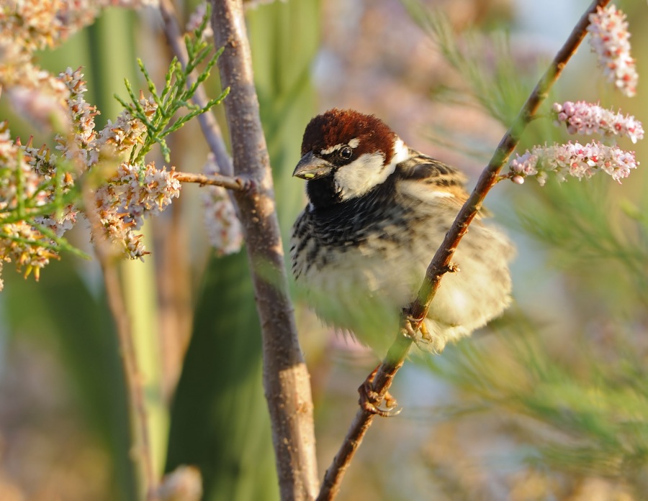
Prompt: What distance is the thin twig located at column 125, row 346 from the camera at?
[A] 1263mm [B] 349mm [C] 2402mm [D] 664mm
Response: [B] 349mm

